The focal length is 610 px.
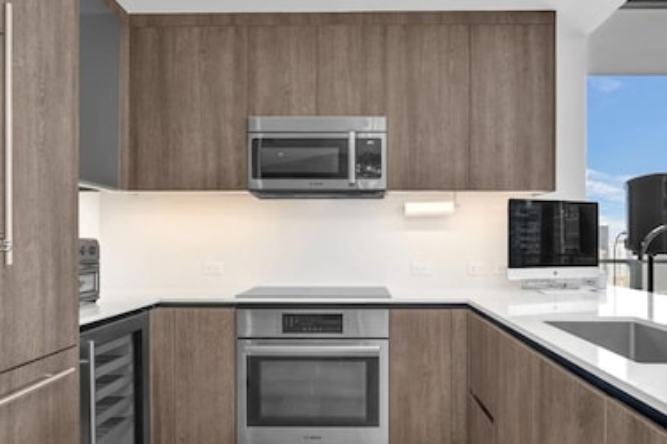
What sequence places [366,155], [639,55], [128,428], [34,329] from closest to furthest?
[34,329] → [128,428] → [366,155] → [639,55]

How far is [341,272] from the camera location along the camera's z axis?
3688 mm

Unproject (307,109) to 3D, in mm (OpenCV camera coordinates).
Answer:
(-139, -624, 3412)

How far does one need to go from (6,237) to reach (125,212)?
6.98ft

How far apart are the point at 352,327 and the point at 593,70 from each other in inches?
124

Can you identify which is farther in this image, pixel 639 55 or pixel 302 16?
pixel 639 55

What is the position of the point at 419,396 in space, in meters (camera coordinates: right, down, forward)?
(0.44, 0.89, 3.04)

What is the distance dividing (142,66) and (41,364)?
2.07 metres

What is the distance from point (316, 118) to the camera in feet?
11.0

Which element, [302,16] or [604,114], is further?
[604,114]

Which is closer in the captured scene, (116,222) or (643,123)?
(116,222)

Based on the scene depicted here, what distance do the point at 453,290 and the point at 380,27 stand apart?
154 centimetres

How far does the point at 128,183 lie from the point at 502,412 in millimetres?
2356

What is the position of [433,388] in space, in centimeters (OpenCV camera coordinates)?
(51, 84, 303)

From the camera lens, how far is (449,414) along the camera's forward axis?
302 centimetres

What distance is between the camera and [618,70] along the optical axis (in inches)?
188

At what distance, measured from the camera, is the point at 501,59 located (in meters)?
3.37

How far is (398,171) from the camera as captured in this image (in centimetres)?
339

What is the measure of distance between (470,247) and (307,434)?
147cm

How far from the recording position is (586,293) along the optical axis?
300 cm

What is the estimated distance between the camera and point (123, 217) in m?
3.75

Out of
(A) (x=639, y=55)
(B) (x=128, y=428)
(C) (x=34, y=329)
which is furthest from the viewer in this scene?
(A) (x=639, y=55)

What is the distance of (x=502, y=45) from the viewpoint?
3374mm
